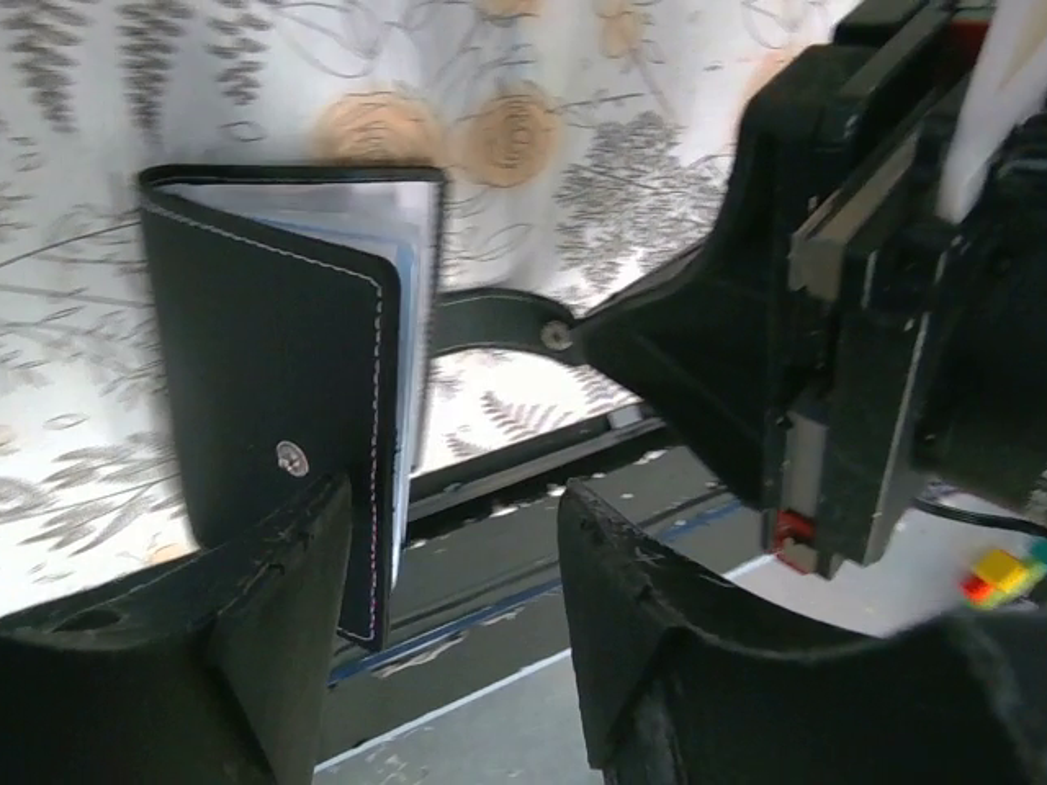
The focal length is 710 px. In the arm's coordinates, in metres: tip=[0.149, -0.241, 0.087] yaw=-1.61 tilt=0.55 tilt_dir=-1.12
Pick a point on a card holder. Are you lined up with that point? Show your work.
Card holder: at (275, 301)
Where the gripper would land: (325, 326)
Gap right in the picture: about -0.023 m
Gap up in the picture: about 0.036 m
Picture right, in the arm's axes = (cos(yaw), sin(yaw)) = (cos(-1.61), sin(-1.61)) = (-0.039, -0.999)
Picture up, in the arm's axes = (-sin(yaw), cos(yaw)) = (0.999, -0.039)
Move = gap right * picture right + gap up * picture up = -0.023 * (-0.039, -0.999) + 0.036 * (0.999, -0.039) = (0.037, 0.022) m
New position = tip + move = (0.149, -0.241) + (0.037, 0.022) = (0.186, -0.219) m
Length of the move = sqrt(0.037^2 + 0.022^2) = 0.043 m
Lined up (within 0.02 m)? 0.043 >= 0.02, so no
